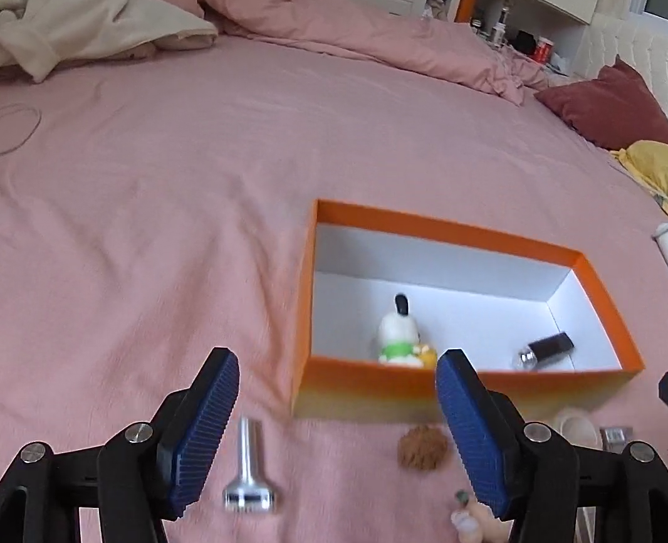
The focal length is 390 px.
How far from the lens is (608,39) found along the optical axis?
1.079 metres

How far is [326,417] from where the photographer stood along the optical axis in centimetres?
21.0

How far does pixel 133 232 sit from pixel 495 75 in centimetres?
98.8

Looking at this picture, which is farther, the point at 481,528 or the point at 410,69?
the point at 410,69

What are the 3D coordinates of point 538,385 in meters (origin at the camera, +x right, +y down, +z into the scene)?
(0.115, 0.065, 0.190)

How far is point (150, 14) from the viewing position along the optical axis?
22.78 inches

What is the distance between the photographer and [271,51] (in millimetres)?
790

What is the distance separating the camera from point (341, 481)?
18.7cm

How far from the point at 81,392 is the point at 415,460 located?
0.192 m

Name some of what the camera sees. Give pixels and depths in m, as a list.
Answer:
- white dog-on-duck toy (400, 335): 0.232 m
- orange box (368, 389): 0.183 m
- walnut (422, 449): 0.191 m
- black lipstick tube (547, 348): 0.262 m

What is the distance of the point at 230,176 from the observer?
1.215 feet

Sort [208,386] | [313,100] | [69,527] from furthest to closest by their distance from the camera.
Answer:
[313,100]
[208,386]
[69,527]

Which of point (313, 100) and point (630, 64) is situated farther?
point (630, 64)

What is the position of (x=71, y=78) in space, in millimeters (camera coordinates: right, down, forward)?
(-475, -344, 512)

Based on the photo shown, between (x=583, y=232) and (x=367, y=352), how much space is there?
0.386 m

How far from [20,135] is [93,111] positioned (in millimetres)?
114

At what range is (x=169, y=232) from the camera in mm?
293

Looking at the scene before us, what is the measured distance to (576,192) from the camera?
54.2cm
